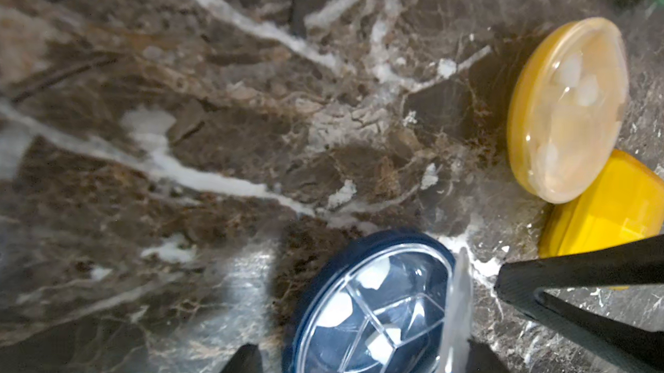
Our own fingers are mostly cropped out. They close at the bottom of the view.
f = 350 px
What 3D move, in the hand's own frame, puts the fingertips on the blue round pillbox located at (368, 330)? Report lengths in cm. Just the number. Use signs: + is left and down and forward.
(-0.3, 2.4, 3.0)
